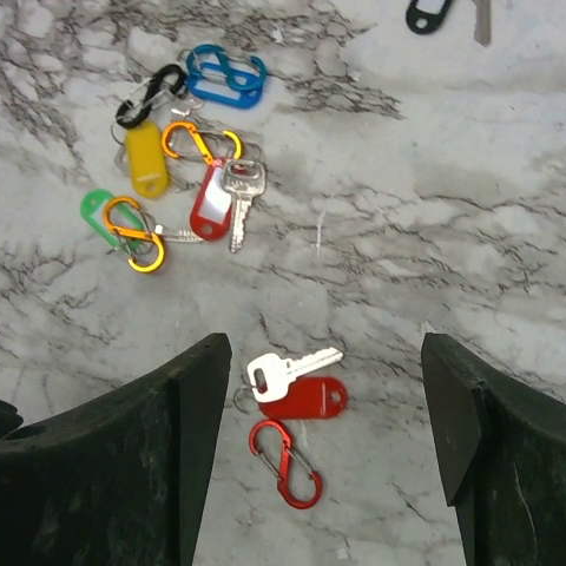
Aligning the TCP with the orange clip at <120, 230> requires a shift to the left.
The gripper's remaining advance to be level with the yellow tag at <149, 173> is 146 millimeters.
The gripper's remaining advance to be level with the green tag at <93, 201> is 141 millimeters.
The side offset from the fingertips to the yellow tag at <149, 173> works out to 108 millimeters to the left.
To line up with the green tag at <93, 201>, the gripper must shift left.
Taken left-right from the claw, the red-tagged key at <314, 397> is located 10 millimeters to the left.
